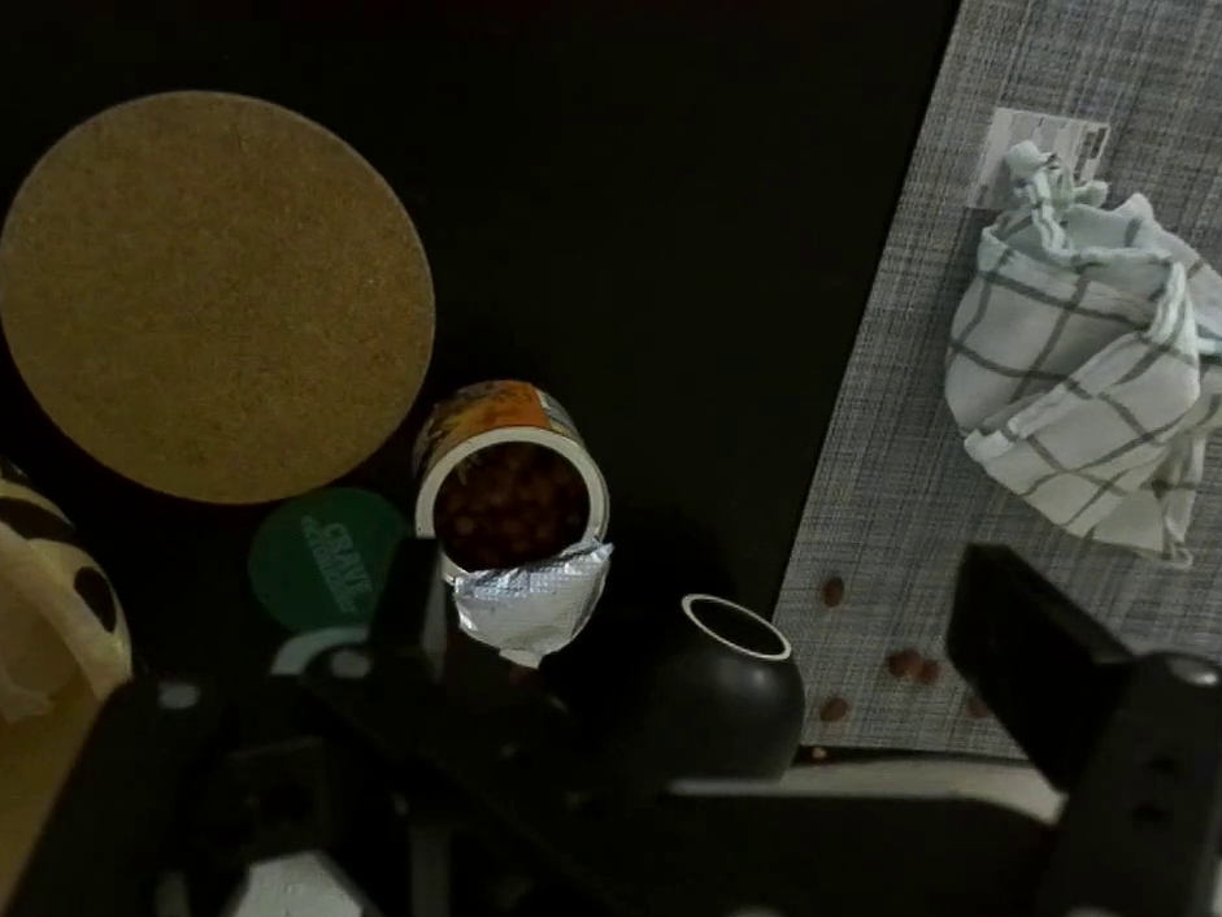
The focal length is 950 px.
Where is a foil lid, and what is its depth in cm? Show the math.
Position in the image: (523, 605)
Edges: (462, 629), (600, 592)
Apparent size = √((600 − 462)² + (629 − 592)²) = 143 px
Actual size ≈ 6.3 cm
Distance = focal length × actual size / apparent size = 950 × 6.3 / 143 = 41.9 cm
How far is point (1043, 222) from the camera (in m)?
0.41
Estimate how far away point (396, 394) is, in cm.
43.6
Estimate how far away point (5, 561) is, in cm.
29.8
